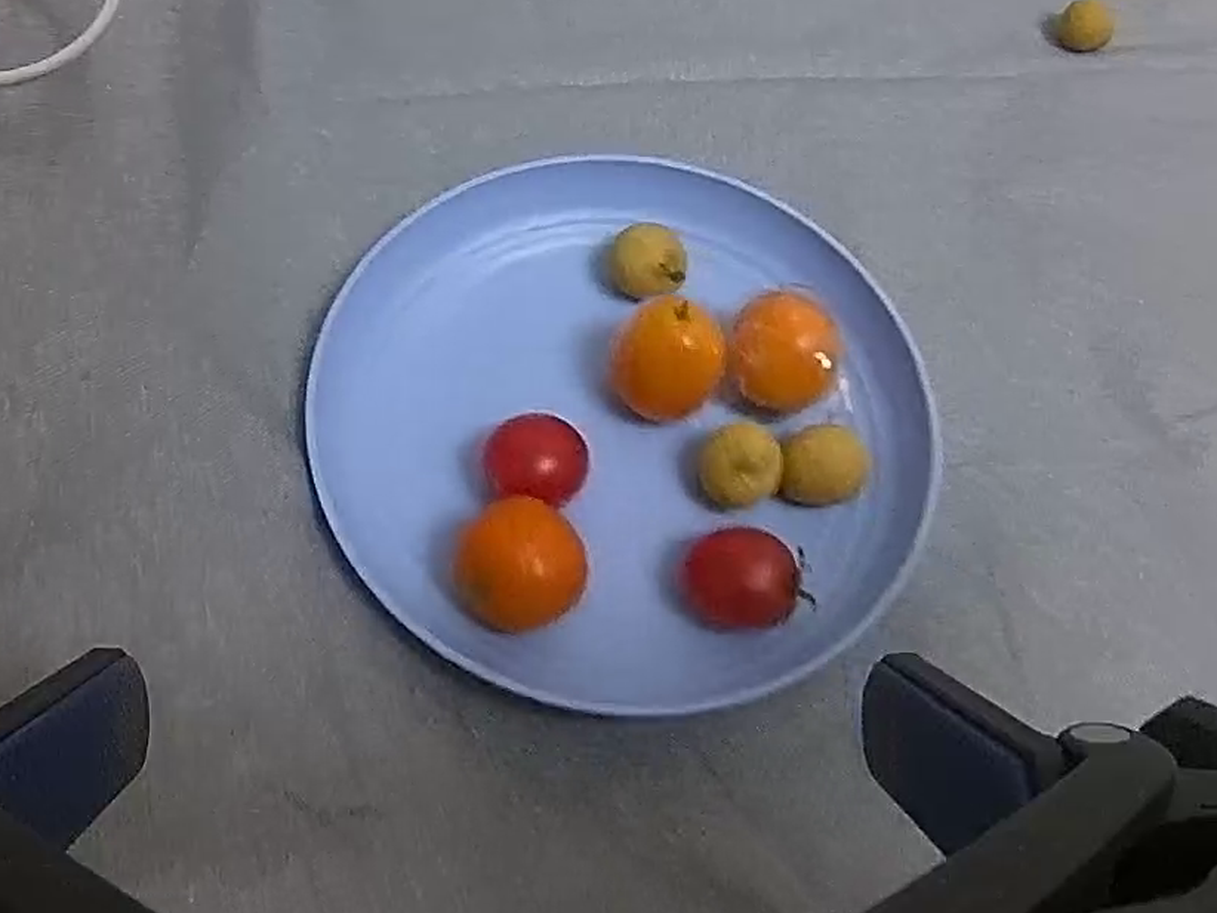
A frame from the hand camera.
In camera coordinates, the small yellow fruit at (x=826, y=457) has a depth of 33.4 centimeters.
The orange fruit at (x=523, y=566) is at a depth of 30.0 centimeters.
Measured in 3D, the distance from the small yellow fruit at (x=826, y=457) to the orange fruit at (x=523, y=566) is 10.4 centimeters.
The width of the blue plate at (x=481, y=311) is 19.8 centimeters.
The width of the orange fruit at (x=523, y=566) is 3.7 centimeters.
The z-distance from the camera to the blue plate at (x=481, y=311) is 37.2 centimeters.
